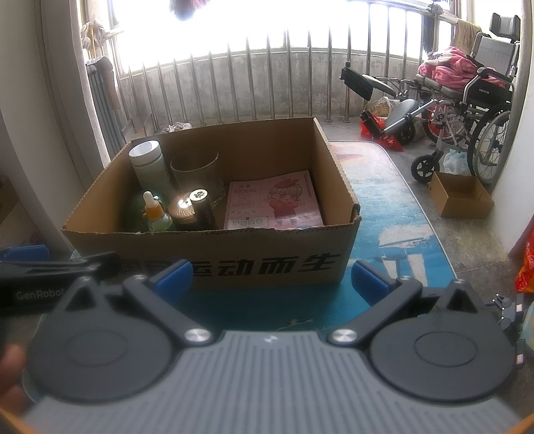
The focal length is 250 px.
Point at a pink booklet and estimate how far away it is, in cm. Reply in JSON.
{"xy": [274, 199], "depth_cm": 35.9}
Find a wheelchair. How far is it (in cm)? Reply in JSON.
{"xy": [467, 100], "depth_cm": 84.8}
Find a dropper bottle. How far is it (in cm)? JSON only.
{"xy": [155, 213], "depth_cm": 26.1}
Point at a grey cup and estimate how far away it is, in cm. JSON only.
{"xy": [196, 177], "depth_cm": 31.8}
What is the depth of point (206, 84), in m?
1.808
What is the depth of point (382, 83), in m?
1.116
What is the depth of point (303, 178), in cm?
38.4
